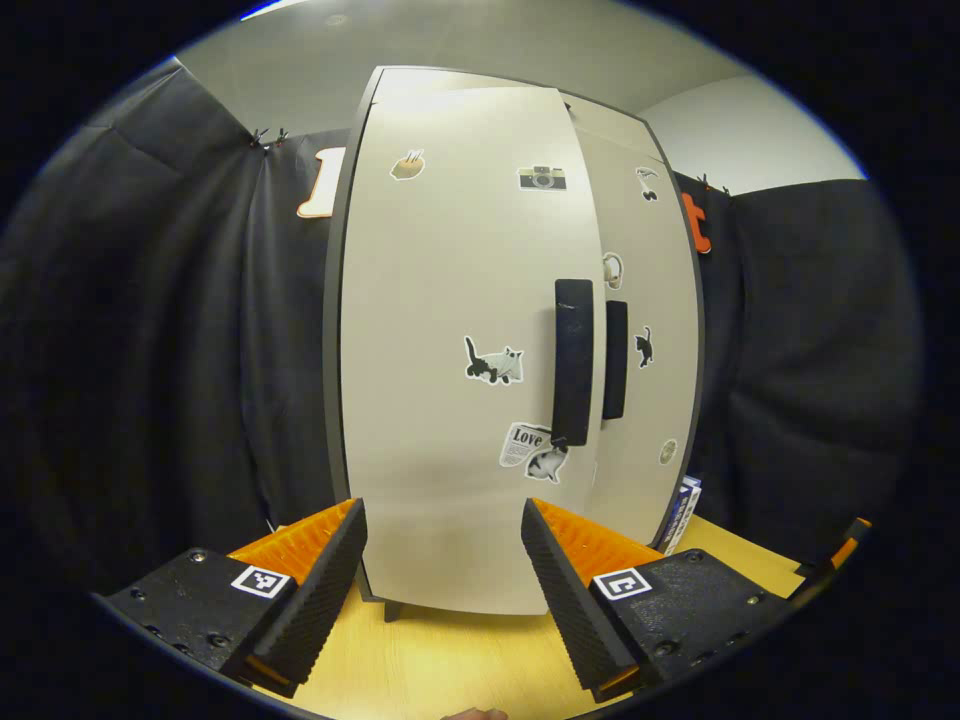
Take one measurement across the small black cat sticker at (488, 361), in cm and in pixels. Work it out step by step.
Real size ~ 4.6 cm
Opposite edges: (468, 357), (521, 370)
Apparent size = sqrt((521 - 468)**2 + (370 - 357)**2) = 55 px
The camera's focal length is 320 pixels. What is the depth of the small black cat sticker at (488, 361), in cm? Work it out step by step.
Distance = focal length * real size / apparent size = 320 * 4.6 / 55 = 26.8 cm
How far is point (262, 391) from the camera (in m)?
0.74
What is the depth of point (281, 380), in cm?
75.7
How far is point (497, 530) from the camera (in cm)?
27.9
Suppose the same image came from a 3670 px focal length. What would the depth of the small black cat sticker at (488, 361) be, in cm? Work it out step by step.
Distance = focal length * real size / apparent size = 3670 * 4.6 / 55 = 306.9 cm
